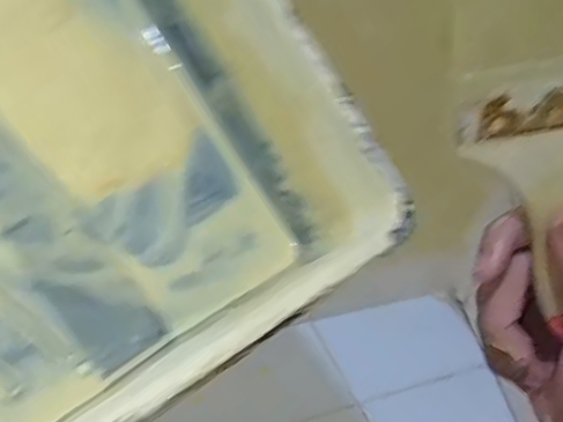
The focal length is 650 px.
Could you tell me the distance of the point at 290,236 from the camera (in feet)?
1.012

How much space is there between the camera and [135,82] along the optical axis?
0.310m

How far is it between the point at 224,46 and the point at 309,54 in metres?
0.046

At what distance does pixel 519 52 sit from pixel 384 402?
29.03 inches

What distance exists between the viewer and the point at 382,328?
3.095 feet

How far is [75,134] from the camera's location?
28.3cm

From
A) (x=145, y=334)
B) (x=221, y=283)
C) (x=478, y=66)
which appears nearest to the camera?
(x=478, y=66)

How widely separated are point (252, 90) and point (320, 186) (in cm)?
5.2

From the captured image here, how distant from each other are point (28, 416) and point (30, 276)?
0.160 ft

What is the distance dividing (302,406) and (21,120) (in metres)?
0.712

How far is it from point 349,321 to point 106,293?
0.743 m

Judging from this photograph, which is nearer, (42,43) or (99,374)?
(99,374)

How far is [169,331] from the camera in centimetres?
26.7

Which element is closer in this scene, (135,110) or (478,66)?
(478,66)

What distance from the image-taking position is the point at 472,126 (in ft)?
0.750

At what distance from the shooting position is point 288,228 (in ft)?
1.016

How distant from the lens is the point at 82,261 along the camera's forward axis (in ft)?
0.839

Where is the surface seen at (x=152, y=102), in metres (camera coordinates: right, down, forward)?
(-0.058, -0.048, 0.308)

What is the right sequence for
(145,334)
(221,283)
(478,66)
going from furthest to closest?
1. (221,283)
2. (145,334)
3. (478,66)

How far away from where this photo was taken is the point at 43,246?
0.247 m

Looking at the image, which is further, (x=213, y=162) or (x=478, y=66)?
(x=213, y=162)

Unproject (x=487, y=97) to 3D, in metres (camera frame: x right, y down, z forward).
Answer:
(0.071, -0.038, 0.224)

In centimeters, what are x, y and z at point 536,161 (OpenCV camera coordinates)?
(9.2, -1.8, 23.0)
